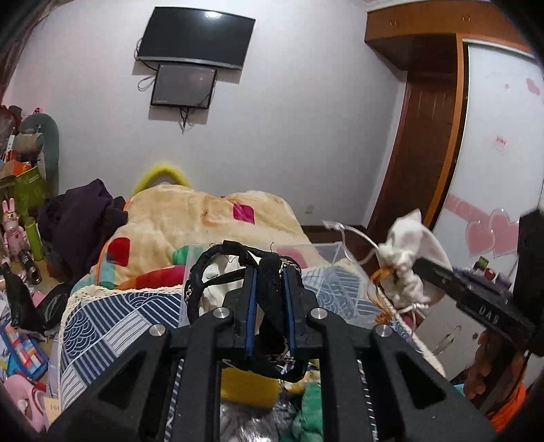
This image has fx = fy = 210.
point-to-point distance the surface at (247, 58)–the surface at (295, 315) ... 1606 mm.
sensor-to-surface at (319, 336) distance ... 69 mm.
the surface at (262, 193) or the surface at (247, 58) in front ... The surface at (262, 193).
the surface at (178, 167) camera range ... 1349 mm.
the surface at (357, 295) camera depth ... 326 mm.
